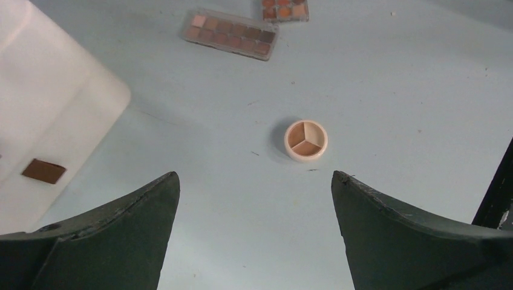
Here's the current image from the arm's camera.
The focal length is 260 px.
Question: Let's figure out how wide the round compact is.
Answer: Approx. 4.8cm.

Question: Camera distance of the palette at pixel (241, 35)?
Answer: Approx. 35.9cm.

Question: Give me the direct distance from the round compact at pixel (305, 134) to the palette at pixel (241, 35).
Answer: Approx. 17.0cm.

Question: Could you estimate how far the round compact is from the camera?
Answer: Approx. 30.1cm.

